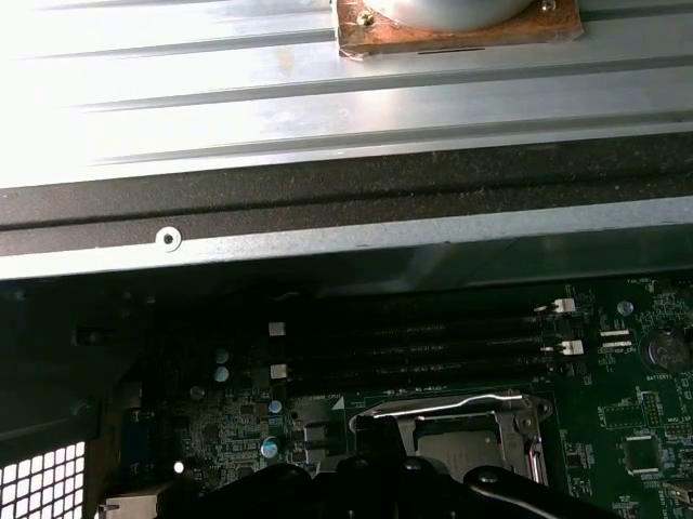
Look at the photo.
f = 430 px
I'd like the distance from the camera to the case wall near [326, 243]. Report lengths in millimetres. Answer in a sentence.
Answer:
Along the camera's viewing axis, the case wall near [326, 243] is 82 mm out.
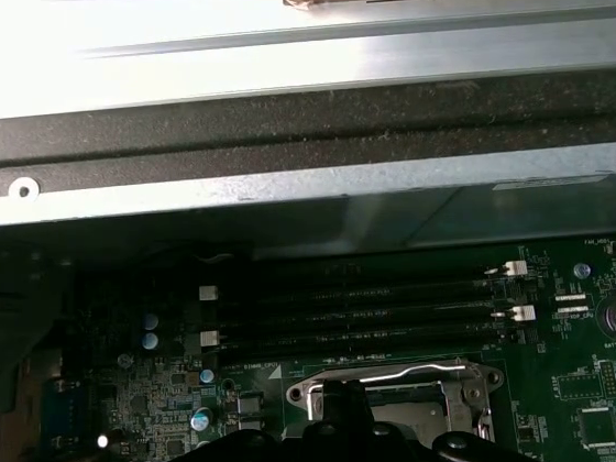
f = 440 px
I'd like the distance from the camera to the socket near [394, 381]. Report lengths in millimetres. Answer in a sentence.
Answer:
Along the camera's viewing axis, the socket near [394, 381] is 204 mm out.
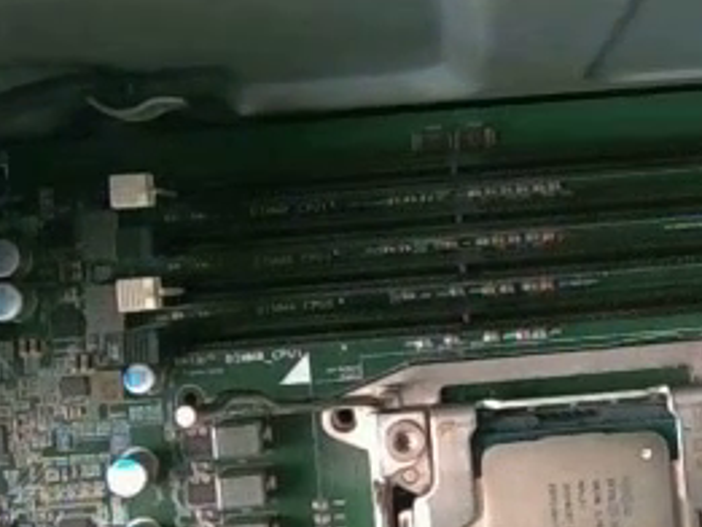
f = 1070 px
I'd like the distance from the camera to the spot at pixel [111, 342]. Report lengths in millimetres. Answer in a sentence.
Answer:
Along the camera's viewing axis, the spot at pixel [111, 342] is 233 mm out.
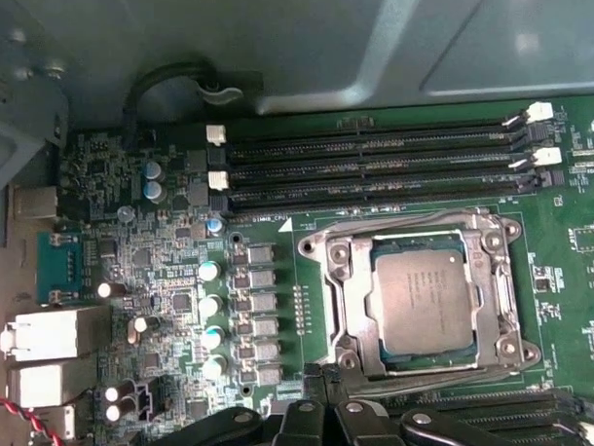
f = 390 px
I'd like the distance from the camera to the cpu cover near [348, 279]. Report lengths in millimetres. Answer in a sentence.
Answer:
Along the camera's viewing axis, the cpu cover near [348, 279] is 167 mm out.
